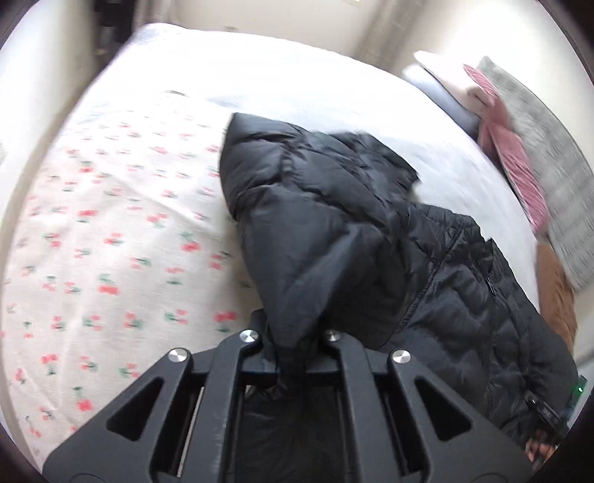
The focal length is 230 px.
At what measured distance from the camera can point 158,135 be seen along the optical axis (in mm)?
209

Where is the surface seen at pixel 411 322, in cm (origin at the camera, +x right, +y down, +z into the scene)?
(10.2, 7.2, 16.2)

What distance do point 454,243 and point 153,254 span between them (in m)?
0.302

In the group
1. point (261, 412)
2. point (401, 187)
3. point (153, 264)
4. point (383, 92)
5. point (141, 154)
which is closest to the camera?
point (261, 412)

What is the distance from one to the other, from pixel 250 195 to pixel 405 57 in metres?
2.226

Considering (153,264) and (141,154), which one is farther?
(141,154)

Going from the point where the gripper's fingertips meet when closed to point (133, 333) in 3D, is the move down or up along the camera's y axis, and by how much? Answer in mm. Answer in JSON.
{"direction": "down", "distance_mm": 26}

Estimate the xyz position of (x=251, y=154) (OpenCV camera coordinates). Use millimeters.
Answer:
(-25, -54, 141)

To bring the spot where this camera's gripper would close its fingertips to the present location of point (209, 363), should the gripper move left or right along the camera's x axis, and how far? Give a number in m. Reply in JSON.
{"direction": "left", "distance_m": 0.029}

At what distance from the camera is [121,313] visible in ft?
0.371

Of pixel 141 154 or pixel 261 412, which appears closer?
pixel 261 412

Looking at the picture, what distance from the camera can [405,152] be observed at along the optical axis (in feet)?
1.189

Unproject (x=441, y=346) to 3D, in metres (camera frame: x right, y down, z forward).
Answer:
(0.136, 0.098, 0.154)

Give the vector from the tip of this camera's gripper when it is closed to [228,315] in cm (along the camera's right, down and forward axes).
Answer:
(-3.9, 1.6, 0.8)

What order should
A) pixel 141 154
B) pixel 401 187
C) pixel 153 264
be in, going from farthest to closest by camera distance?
pixel 401 187 → pixel 141 154 → pixel 153 264

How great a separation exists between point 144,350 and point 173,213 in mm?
107

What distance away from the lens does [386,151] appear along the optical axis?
0.277m

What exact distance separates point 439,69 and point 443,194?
120.4 centimetres

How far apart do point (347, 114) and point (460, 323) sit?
38.3cm

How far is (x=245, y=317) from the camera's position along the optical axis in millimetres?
140

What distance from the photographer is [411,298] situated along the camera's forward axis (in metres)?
0.174

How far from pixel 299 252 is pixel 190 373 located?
68 millimetres

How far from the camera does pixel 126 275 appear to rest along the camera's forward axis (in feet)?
0.418

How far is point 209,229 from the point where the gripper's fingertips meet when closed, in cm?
8.2

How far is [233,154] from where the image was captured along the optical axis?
14.5cm

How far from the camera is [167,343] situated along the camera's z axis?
0.379 feet

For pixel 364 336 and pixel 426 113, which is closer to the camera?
pixel 364 336
